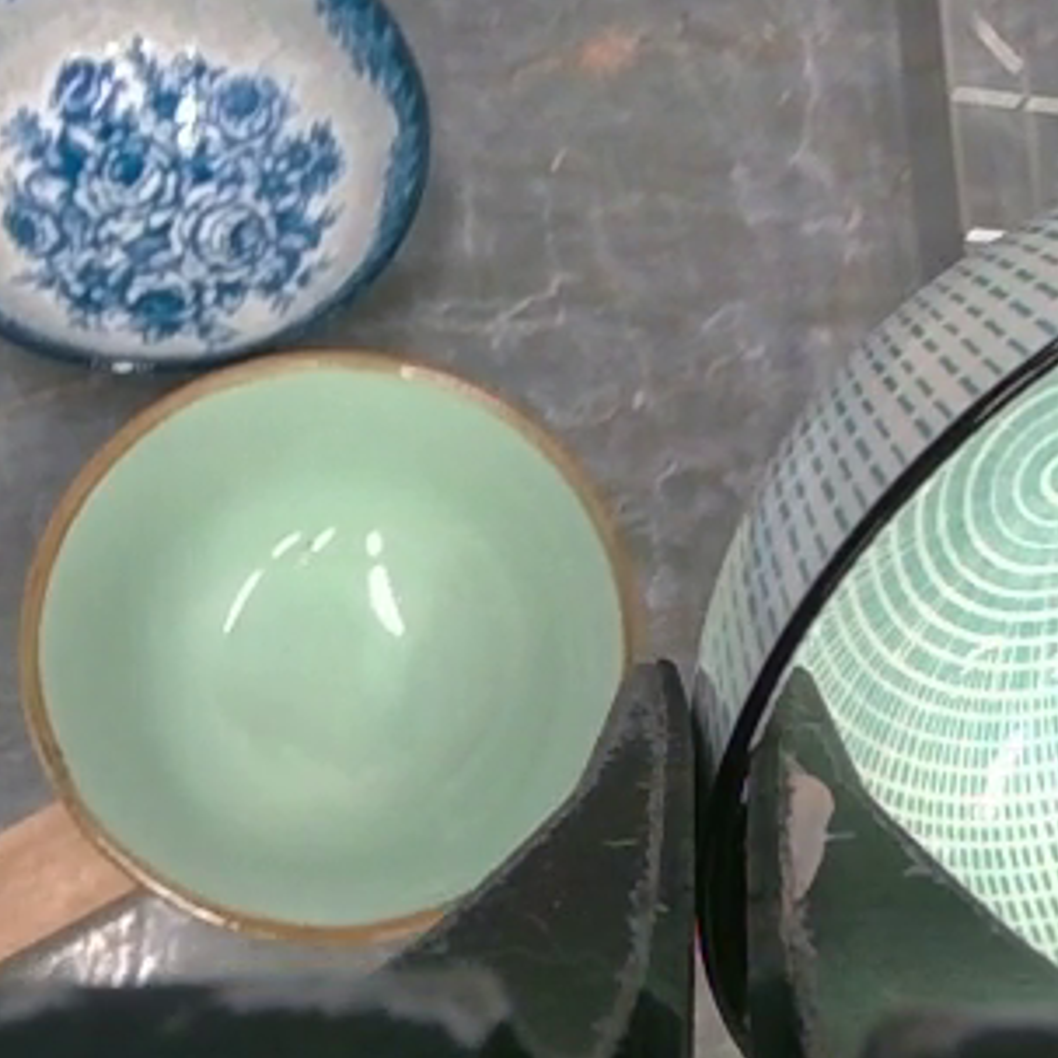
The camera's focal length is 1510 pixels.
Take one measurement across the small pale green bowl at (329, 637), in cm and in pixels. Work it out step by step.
Physical size ≈ 11.6 cm
Edge pixels: (205, 907), (441, 374)
Size in pixels = √((441 - 205)² + (907 - 374)²) = 583 px
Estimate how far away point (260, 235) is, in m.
0.373
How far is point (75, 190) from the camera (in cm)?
36.3
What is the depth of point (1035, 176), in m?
0.455
